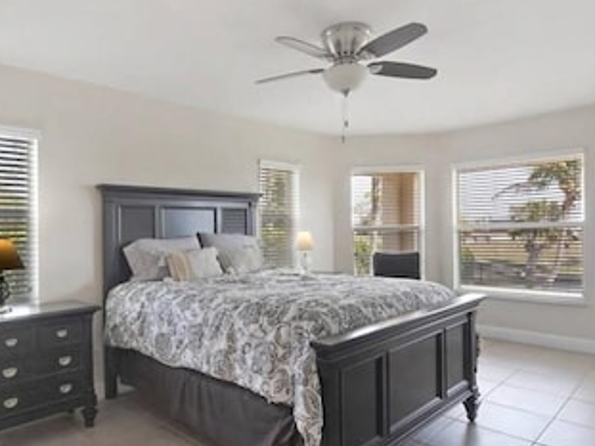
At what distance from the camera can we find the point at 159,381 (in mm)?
3090

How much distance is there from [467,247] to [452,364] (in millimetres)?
2999

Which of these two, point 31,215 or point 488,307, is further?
point 488,307

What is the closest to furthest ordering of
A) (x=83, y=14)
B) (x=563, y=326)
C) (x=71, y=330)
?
1. (x=83, y=14)
2. (x=71, y=330)
3. (x=563, y=326)

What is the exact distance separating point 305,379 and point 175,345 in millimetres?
1101

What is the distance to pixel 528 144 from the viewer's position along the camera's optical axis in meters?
5.34

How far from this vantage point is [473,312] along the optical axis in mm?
3359

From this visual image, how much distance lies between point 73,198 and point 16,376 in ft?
4.58

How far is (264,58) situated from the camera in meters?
3.20

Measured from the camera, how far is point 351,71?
2.68 m

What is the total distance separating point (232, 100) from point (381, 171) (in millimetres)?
2556

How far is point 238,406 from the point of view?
2495 millimetres

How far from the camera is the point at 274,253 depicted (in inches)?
213

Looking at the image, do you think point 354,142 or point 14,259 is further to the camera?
point 354,142

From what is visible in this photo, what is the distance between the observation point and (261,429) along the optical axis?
2374 mm

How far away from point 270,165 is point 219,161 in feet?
2.46

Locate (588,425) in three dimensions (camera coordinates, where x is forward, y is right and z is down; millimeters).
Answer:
(3262, 1918, 1350)

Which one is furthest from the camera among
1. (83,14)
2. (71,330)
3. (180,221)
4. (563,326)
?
(563,326)

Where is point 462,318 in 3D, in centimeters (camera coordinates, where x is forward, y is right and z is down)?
(325, 110, 65)

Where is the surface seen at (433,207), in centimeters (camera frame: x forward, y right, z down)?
(606, 171, -21)

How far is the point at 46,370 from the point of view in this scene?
9.57ft

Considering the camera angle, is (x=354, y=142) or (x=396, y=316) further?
(x=354, y=142)

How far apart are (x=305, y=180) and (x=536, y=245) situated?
273cm
